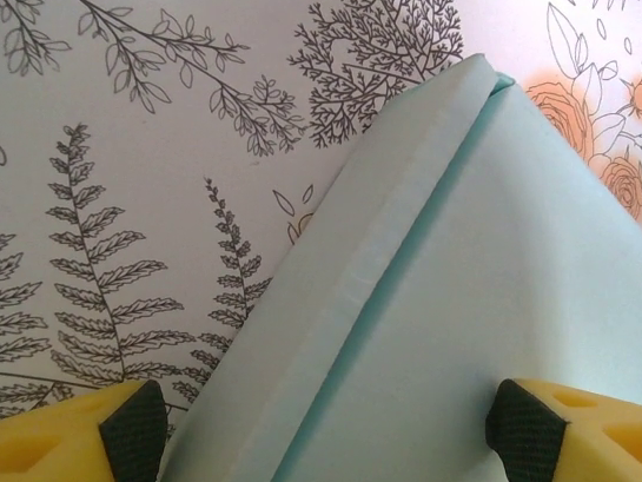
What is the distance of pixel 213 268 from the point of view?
10.6cm

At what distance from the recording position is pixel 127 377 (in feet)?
0.326

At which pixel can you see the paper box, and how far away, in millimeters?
(457, 303), 85 millimeters

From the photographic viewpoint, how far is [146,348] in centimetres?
10.1

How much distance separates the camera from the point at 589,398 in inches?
3.10

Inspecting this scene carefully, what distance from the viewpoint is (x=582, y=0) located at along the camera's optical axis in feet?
0.505

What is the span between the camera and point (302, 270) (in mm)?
94

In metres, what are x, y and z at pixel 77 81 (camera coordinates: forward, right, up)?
(0.092, -0.050, 0.032)

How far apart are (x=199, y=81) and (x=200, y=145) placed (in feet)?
0.047

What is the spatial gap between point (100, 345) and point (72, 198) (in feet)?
0.103

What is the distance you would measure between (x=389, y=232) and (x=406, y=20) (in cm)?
7.6

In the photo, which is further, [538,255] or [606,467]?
[538,255]

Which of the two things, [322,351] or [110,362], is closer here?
[322,351]

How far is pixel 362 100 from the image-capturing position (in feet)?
0.393

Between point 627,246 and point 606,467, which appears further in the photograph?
point 627,246

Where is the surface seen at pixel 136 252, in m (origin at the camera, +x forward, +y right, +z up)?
(0.098, -0.040, -0.002)

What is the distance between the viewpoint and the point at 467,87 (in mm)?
82

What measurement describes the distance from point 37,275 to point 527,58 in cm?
14.9
